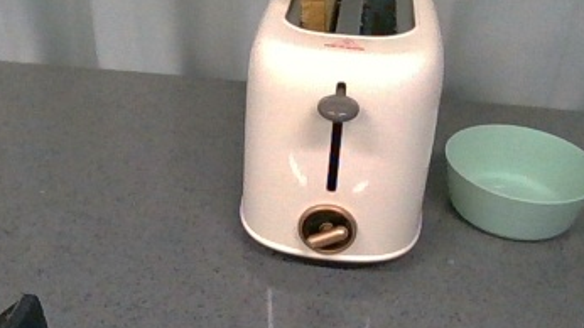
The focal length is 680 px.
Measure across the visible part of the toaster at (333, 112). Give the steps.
Physical size ≈ 12.1 cm
Opposite edges: (247, 106), (436, 121)
Size in the image = √((436 − 247)² + (121 − 106)²) = 190 px
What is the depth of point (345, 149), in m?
0.420
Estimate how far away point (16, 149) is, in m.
0.632
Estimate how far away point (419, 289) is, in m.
0.468
